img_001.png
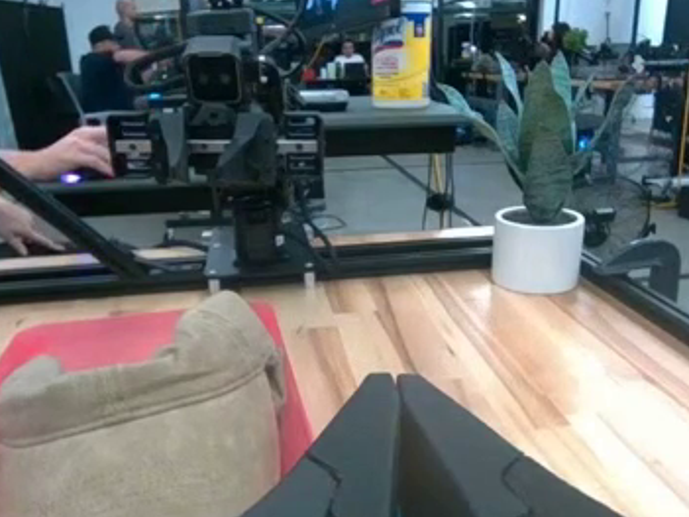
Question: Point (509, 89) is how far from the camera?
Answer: Around 66.5 centimetres.

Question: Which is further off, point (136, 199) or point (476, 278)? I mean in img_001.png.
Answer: Point (136, 199).

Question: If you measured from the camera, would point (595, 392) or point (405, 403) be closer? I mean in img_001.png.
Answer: Point (405, 403).

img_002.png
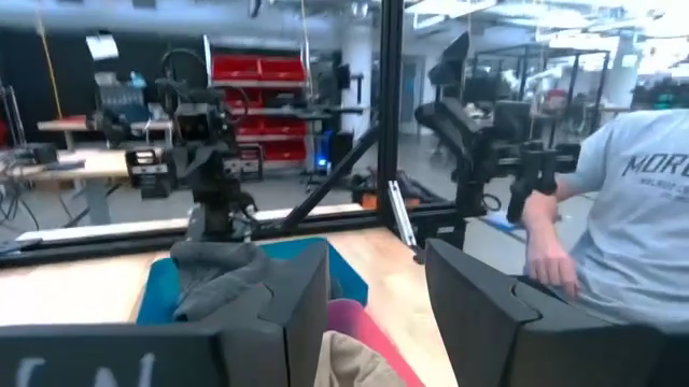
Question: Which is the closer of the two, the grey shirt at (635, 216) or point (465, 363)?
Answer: Point (465, 363).

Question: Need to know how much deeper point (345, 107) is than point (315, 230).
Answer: Around 408.9 centimetres.

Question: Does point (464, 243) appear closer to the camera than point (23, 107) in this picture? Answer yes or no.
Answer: Yes.

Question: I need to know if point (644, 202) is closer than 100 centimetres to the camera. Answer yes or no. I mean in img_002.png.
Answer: Yes.

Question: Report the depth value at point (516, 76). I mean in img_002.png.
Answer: Around 440.0 centimetres.

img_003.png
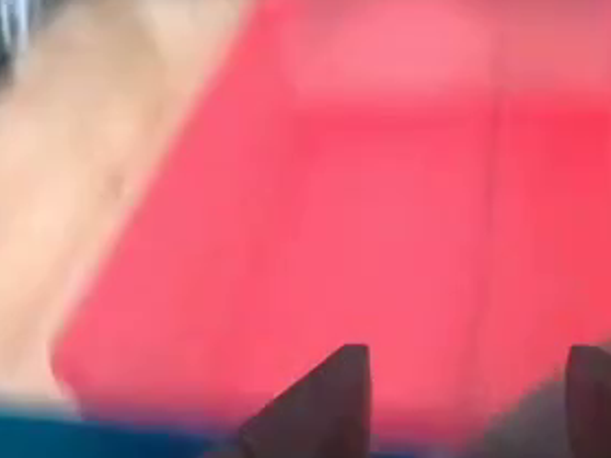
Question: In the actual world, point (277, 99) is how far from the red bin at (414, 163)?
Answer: Around 8.2 centimetres.

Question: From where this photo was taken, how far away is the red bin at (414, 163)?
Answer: Around 35.9 centimetres.

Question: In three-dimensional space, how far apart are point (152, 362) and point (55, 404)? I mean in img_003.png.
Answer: Around 6.3 centimetres.

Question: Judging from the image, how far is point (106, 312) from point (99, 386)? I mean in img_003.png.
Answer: Around 2.3 centimetres.

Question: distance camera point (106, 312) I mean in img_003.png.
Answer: Around 22.8 centimetres.

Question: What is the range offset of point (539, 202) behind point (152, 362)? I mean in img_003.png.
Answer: Around 7.1 centimetres.

